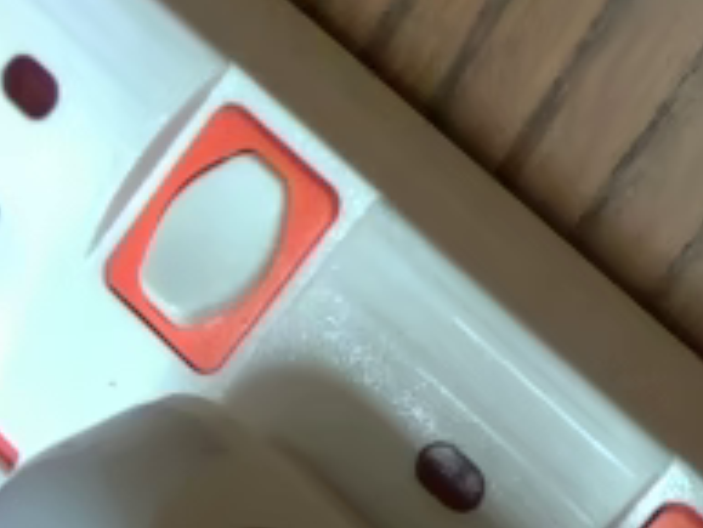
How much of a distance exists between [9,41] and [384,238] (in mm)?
42

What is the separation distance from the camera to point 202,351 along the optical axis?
11.6cm

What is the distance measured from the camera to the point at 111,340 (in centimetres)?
12.2

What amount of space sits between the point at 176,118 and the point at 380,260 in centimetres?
2.4

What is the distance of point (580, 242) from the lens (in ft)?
0.389

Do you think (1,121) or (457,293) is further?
(1,121)

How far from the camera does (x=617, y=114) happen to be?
0.113m

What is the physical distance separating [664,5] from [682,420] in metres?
0.039

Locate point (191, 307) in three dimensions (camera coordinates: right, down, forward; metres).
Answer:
(-0.014, 0.004, 0.116)

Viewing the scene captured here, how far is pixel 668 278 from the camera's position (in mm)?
114

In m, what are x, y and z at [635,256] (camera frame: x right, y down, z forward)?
(0.028, -0.001, 0.115)

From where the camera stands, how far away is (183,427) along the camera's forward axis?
0.099 meters

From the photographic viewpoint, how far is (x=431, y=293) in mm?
105

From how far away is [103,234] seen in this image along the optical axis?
12.0 centimetres

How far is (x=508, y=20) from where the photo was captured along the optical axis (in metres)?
0.118

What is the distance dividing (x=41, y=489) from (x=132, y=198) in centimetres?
3.3

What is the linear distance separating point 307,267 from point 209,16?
0.028m

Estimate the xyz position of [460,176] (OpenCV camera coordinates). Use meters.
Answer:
(0.011, -0.008, 0.117)
